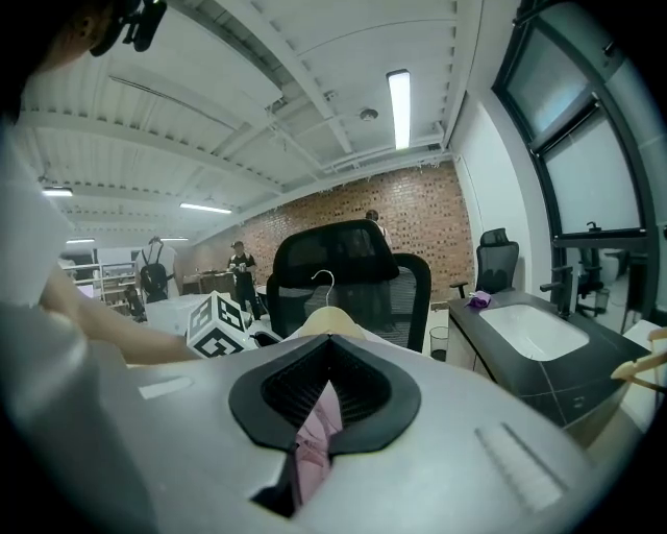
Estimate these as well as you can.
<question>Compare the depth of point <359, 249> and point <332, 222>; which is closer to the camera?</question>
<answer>Point <359, 249>.</answer>
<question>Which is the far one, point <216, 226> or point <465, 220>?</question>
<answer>Point <216, 226>.</answer>
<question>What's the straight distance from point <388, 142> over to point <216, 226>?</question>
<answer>About 5.36 m.</answer>
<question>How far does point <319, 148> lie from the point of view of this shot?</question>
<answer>About 2.24 m.</answer>
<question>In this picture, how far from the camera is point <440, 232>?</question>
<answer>About 2.23 m.</answer>
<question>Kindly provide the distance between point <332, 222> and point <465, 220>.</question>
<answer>About 2.30 m.</answer>
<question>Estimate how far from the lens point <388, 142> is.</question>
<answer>About 2.19 m.</answer>
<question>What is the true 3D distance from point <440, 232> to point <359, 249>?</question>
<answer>About 2.50 m.</answer>
